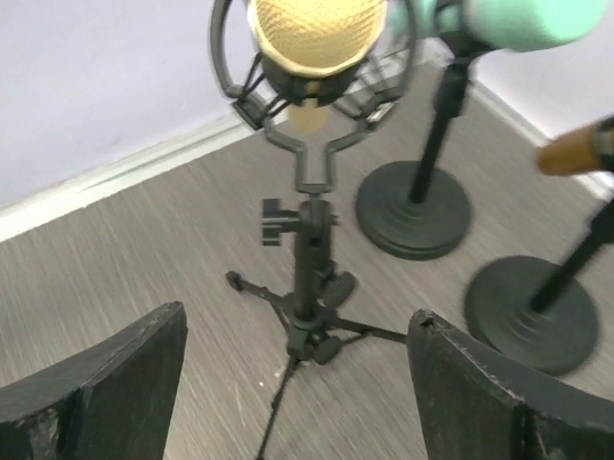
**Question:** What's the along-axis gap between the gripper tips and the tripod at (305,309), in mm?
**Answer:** 86 mm

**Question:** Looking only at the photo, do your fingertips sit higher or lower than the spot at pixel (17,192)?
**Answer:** Lower

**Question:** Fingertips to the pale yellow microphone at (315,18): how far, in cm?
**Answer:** 9.9 cm

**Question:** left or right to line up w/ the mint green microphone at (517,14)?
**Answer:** Right

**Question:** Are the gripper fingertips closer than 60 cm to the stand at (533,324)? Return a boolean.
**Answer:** True

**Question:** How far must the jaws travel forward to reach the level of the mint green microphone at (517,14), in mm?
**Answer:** 166 mm

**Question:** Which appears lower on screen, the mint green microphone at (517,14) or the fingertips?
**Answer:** The fingertips

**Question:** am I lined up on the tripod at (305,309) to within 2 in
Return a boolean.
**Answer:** False

